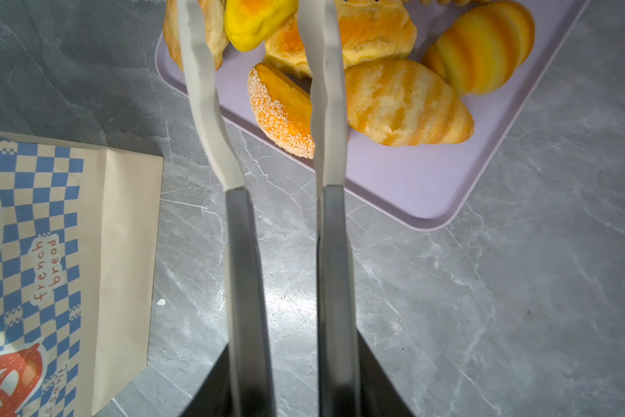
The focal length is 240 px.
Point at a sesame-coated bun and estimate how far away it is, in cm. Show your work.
Position in the image: (281, 114)
Edges: (265, 133), (301, 90)
Apparent size = √((301 − 265)² + (133 − 90)²) = 56 px
Real size ≈ 5.0 cm
Distance = focal length × real size / apparent size = 240 × 5.0 / 56 = 21.4 cm
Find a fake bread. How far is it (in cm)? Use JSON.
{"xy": [374, 28], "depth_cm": 21.7}
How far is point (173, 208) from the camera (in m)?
0.32
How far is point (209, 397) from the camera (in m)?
0.06
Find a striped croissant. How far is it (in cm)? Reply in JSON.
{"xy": [408, 106], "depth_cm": 19.9}
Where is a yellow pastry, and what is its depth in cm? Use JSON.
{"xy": [258, 13], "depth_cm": 20.4}
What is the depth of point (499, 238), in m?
0.25
